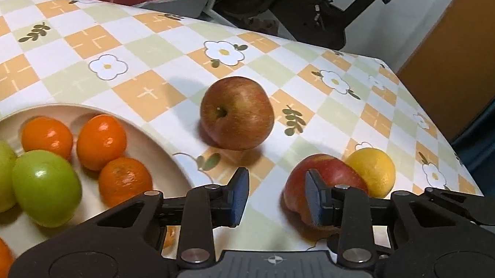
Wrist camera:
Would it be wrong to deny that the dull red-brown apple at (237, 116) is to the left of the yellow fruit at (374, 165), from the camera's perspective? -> yes
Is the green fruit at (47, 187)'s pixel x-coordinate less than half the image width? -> yes
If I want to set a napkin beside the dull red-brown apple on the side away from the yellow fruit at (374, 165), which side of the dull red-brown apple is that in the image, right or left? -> left
